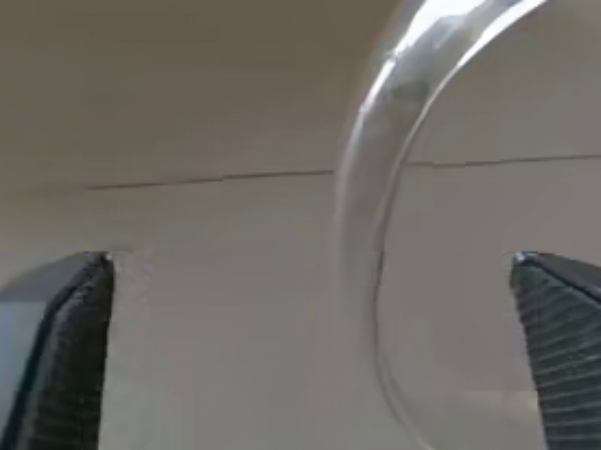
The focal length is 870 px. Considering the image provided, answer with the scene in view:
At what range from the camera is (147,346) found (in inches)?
6.05

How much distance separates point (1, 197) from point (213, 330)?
0.061 meters

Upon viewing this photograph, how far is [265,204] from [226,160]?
0.064ft

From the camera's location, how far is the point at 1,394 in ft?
0.222

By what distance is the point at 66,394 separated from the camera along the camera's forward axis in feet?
0.249

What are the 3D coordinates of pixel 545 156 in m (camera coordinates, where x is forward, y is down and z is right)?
(0.214, -0.017, 0.059)

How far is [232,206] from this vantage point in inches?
7.49

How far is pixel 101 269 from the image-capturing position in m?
0.100

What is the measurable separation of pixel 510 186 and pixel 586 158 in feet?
0.085

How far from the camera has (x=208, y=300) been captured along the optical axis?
0.541ft

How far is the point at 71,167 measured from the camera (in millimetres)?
196

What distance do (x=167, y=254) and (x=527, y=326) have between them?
8.4cm

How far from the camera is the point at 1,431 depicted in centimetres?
6.4

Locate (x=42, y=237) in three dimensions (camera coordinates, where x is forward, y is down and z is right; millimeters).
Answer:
(176, 2, -53)

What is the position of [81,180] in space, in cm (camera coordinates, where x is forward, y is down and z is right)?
(19.3, -1.0, -4.9)

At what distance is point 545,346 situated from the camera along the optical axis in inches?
4.06
